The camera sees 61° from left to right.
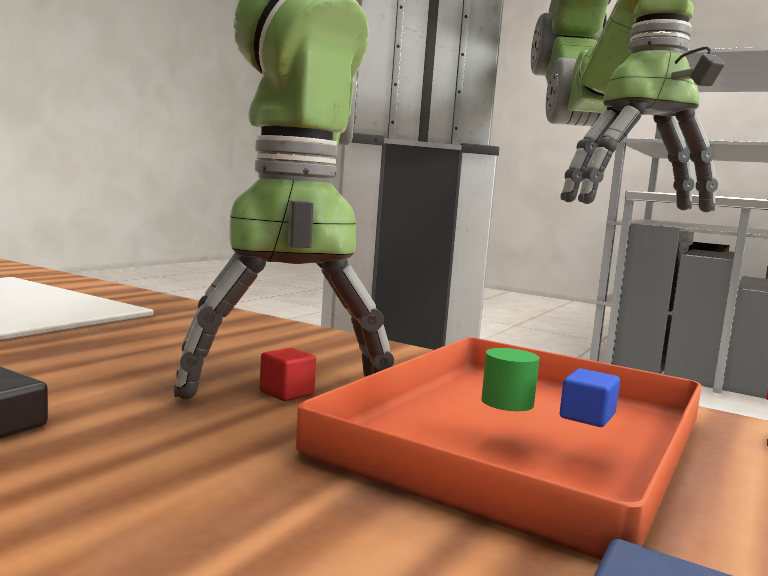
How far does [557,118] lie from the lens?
3.173ft

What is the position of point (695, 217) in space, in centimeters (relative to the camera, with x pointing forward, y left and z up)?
(541.1, -258.1, 58.4)

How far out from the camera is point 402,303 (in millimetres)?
1133

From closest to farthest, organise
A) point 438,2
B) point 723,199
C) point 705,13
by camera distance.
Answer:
point 438,2
point 723,199
point 705,13

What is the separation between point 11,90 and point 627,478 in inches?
222.77

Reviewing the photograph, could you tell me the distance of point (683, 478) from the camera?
1.328ft

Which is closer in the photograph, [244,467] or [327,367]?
[244,467]

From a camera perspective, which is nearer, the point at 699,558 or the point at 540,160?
the point at 699,558

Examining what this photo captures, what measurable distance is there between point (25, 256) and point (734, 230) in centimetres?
505.6

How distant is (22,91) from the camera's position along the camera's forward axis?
5008 mm

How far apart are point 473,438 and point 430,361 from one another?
11.4 cm

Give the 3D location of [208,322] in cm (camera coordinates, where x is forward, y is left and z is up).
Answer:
(45.9, 12.3, -2.4)

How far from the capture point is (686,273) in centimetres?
342.8

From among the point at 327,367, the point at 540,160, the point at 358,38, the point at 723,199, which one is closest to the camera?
the point at 358,38

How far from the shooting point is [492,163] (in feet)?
3.706

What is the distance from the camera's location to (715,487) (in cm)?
39.5

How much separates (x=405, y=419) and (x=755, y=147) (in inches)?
138.42

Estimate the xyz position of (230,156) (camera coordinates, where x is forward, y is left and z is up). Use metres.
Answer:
(6.984, 1.642, 1.406)

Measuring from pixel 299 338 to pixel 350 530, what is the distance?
384 mm

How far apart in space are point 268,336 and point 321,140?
0.937 ft

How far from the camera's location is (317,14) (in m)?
0.428

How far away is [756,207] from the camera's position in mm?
3150

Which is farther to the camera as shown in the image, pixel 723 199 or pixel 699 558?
pixel 723 199
